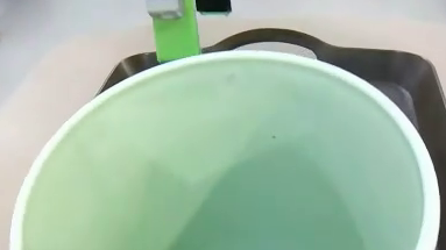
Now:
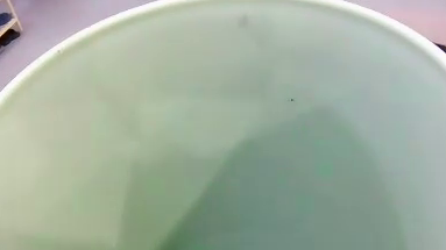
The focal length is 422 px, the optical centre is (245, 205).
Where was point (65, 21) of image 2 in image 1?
[40, 27]
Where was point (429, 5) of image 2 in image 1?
[401, 7]
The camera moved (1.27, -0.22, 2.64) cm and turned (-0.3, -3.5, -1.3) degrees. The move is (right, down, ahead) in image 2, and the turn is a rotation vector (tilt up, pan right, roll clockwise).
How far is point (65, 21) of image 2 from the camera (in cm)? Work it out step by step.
In image 1: (40, 27)
Lens distortion: too large to triangulate
Estimated depth ≈ 262.6 cm
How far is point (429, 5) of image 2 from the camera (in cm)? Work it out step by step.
In image 1: (401, 7)
Lens distortion: too large to triangulate
Estimated depth ≈ 203.3 cm
